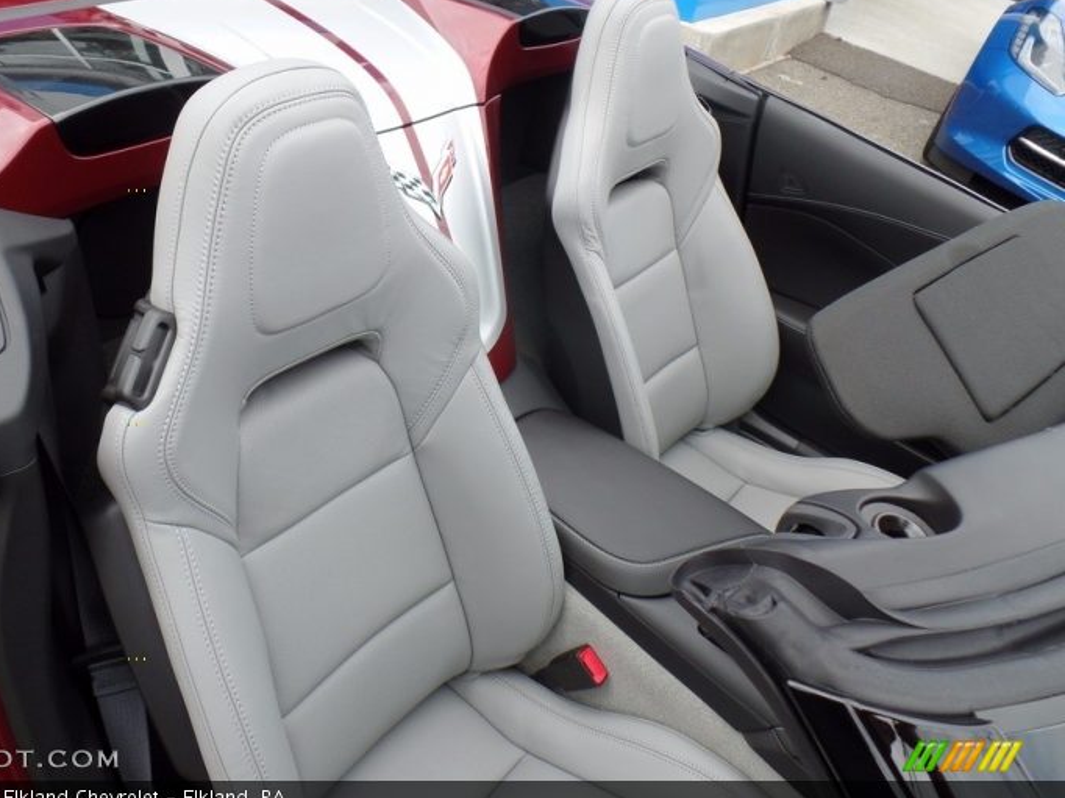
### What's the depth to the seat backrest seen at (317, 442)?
around 107 centimeters

